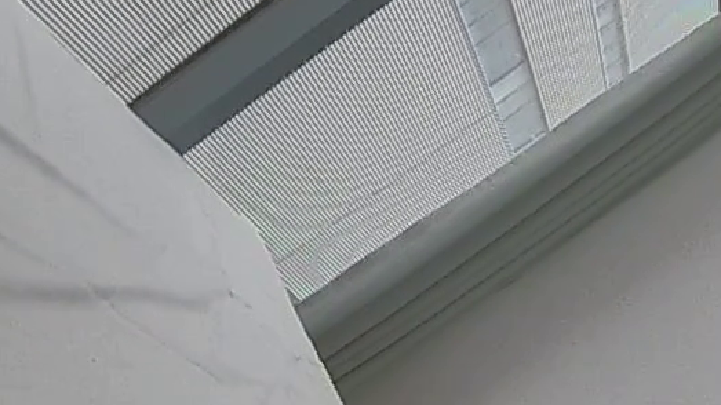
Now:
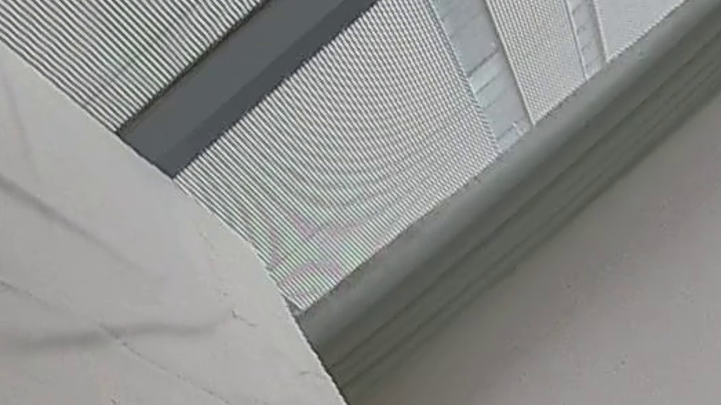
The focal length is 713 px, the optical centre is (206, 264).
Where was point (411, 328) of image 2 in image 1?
[406, 328]
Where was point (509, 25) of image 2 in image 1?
[535, 33]
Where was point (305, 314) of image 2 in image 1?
[301, 303]
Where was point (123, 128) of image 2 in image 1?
[134, 101]
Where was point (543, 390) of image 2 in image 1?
[537, 402]
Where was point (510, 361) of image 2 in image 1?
[506, 371]
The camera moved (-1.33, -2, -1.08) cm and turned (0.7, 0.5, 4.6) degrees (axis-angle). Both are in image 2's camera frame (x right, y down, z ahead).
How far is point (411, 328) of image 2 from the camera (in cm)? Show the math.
Same point in image 1: (406, 328)
Lens distortion: small
With the camera's turn undone = (406, 328) rotated by (-0.7, -0.5, -4.6) degrees = (404, 321)
Shift in x = 404 − 411 = -7 px, too small to triangulate
Depth by eye ≈ 203.4 cm
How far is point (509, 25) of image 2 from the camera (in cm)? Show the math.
Same point in image 1: (535, 33)
Lens distortion: too large to triangulate
Depth by eye ≈ 164.9 cm
